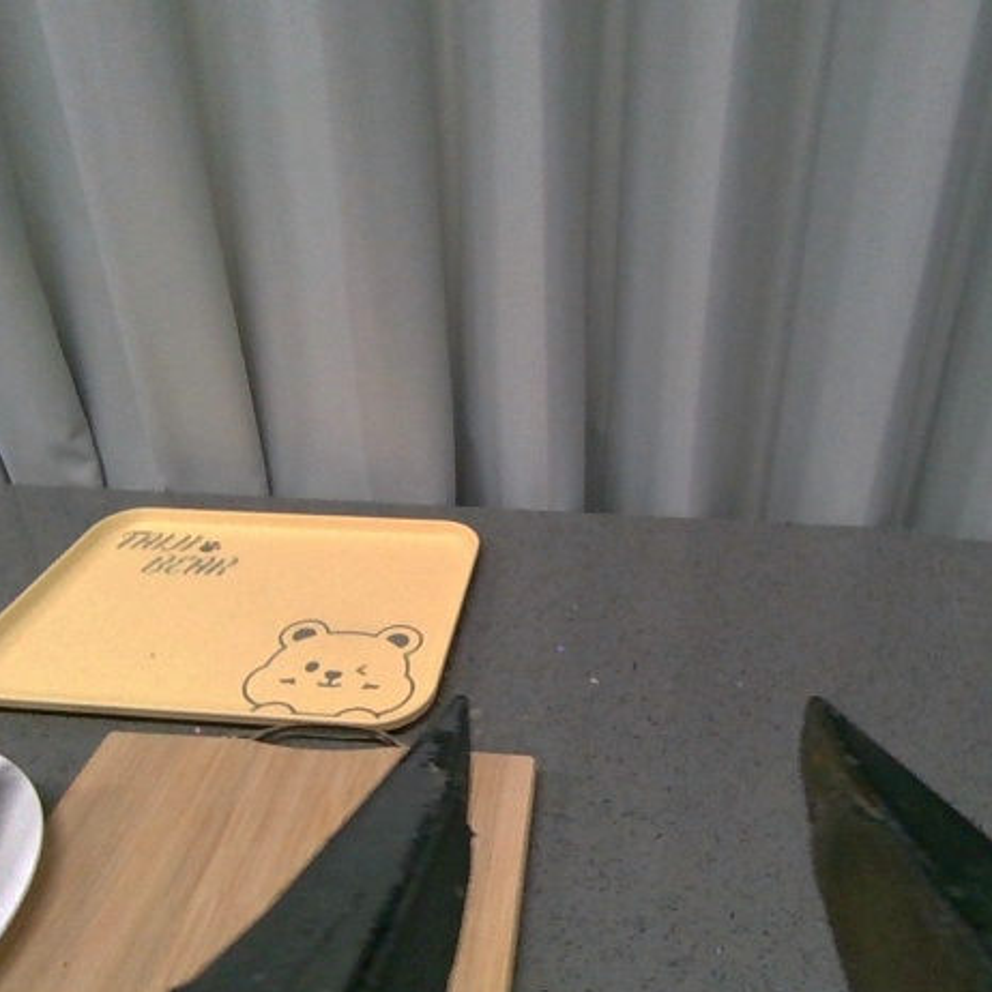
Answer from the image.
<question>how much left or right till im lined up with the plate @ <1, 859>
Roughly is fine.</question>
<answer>Left: 0.26 m</answer>
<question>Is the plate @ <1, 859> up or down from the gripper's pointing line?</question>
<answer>Down</answer>
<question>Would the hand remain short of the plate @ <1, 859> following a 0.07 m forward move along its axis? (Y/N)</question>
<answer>Y</answer>
